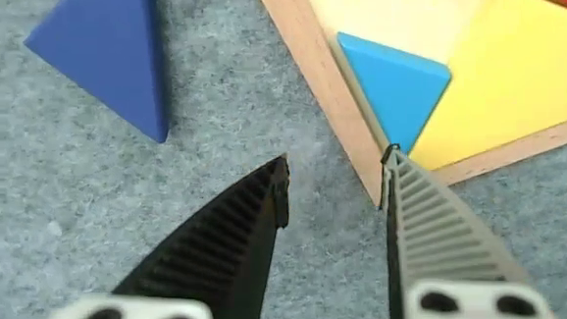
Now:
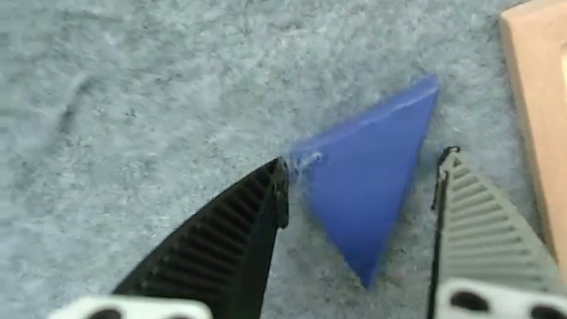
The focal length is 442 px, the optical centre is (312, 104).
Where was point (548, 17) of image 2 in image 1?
out of view
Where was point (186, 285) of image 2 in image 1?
on the gripper
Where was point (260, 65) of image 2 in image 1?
out of view
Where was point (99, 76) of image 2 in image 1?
out of view
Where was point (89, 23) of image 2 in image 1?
out of view
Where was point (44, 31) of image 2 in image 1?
out of view
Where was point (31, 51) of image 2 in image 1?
out of view
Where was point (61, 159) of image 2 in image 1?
out of view
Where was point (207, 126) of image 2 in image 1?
out of view
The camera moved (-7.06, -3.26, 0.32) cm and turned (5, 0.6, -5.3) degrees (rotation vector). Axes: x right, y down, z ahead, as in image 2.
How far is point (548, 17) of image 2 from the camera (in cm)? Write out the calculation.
Same point in image 1: out of view, so can't triangulate
Depth by eye ≈ 10.0 cm
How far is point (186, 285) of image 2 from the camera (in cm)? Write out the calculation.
Same point in image 1: it moves with the camera, so can't triangulate
Depth by eye ≈ 8.3 cm
